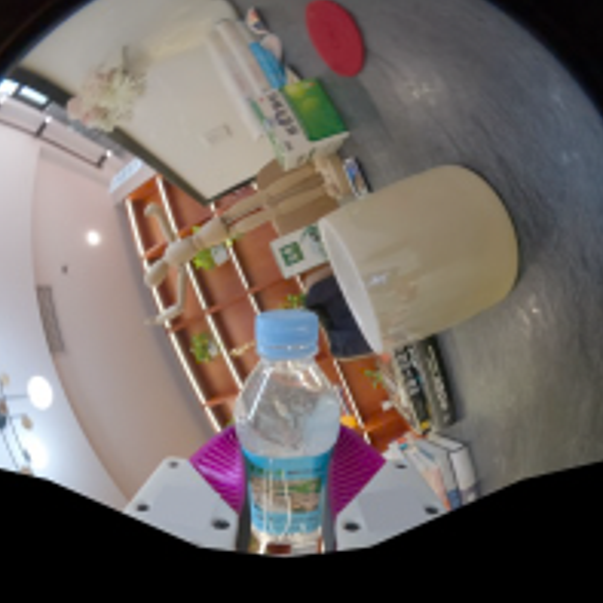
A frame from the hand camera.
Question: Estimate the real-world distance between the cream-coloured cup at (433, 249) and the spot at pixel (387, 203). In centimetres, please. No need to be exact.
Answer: 3 cm.

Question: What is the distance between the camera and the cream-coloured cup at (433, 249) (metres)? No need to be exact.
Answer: 0.10 m.

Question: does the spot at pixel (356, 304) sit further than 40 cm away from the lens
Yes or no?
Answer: No.

